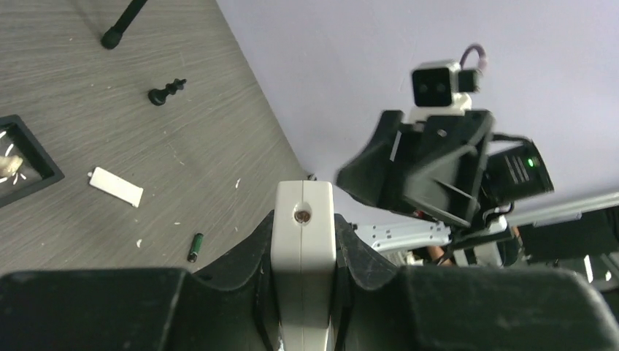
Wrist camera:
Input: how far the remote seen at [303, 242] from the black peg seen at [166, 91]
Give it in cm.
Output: Approximately 44.1 centimeters.
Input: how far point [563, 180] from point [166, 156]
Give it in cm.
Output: Approximately 89.1 centimeters.
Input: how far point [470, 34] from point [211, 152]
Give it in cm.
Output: Approximately 59.5 centimeters.
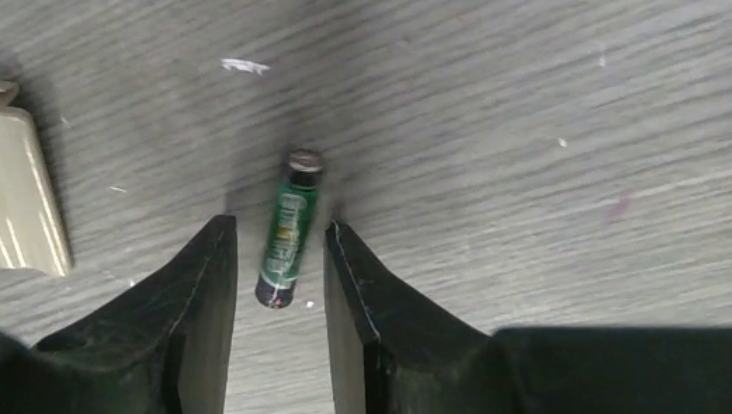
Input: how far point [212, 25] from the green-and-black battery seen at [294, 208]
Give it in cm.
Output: Approximately 4.5 centimeters.
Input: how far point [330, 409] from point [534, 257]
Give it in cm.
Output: Approximately 8.2 centimeters.
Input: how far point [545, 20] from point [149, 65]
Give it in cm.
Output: Approximately 8.3 centimeters.
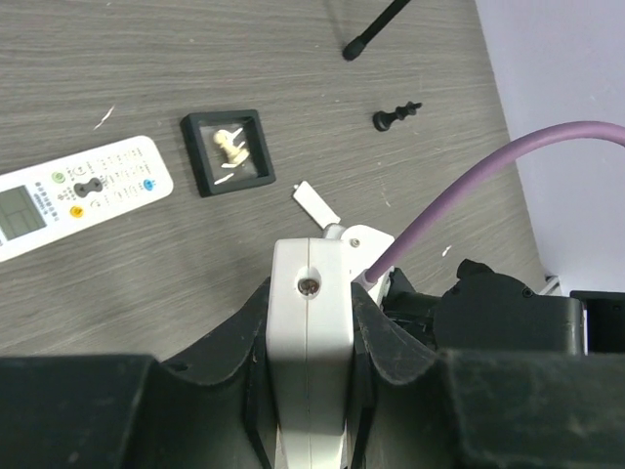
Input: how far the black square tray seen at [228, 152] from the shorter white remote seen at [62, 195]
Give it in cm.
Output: Approximately 14.0 centimeters.
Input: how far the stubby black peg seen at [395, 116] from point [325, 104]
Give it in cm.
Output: Approximately 9.2 centimeters.
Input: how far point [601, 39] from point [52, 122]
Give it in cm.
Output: Approximately 75.8 centimeters.
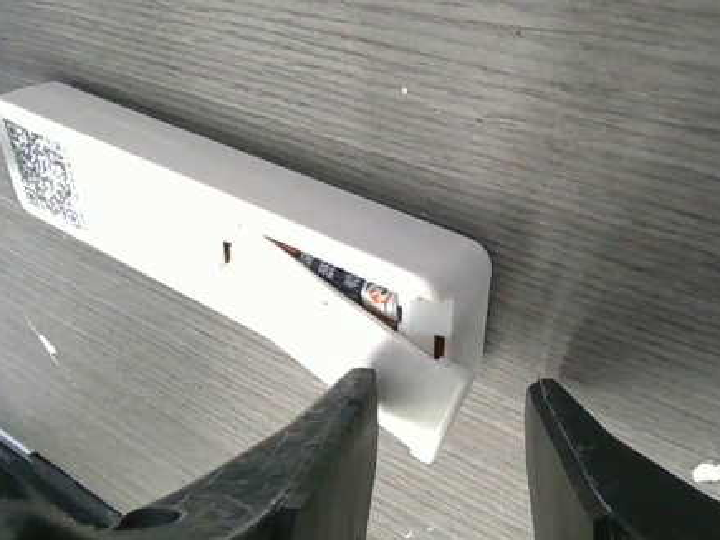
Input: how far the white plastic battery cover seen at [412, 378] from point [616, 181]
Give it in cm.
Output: Approximately 5.6 centimeters.
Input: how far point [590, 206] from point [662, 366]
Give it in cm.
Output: Approximately 3.4 centimeters.
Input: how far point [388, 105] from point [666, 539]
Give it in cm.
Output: Approximately 10.7 centimeters.
